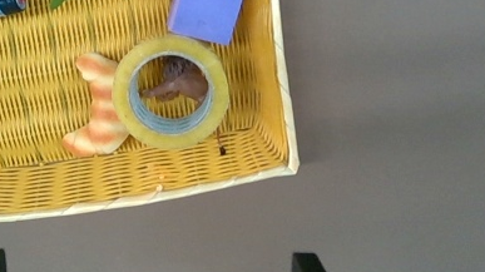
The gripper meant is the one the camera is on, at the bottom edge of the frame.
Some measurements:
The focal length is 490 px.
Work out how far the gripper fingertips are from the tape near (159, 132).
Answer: 31.3 centimeters
